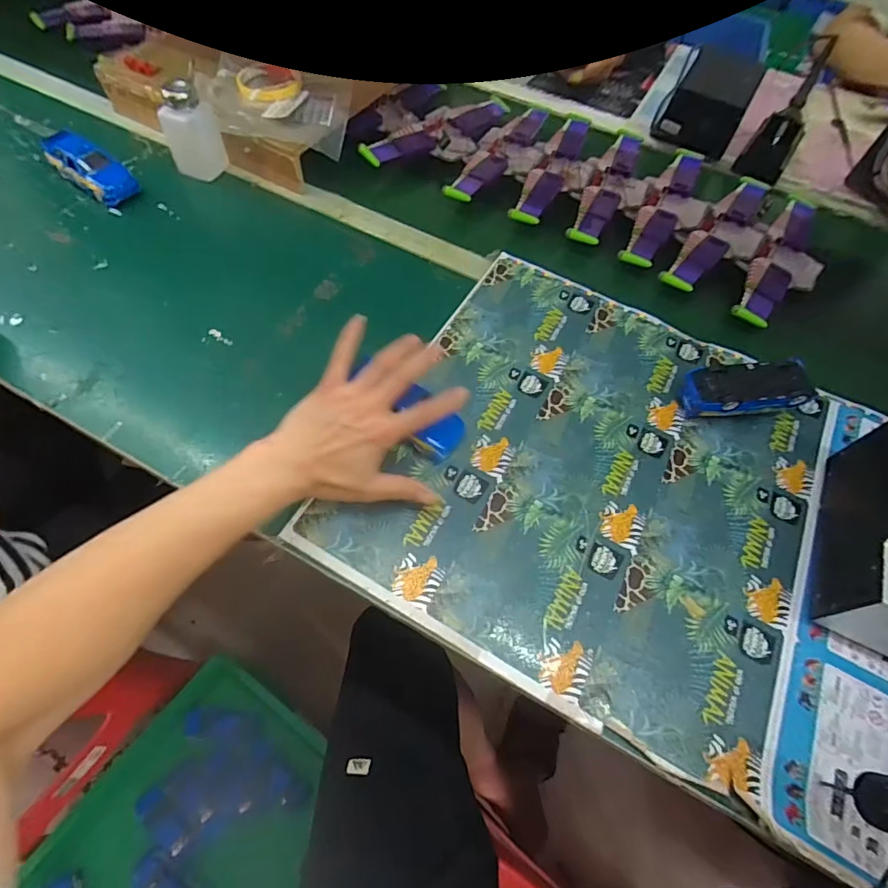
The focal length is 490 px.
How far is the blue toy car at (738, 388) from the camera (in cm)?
52.1
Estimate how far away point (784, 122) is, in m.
0.74
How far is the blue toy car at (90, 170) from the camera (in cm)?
62.7
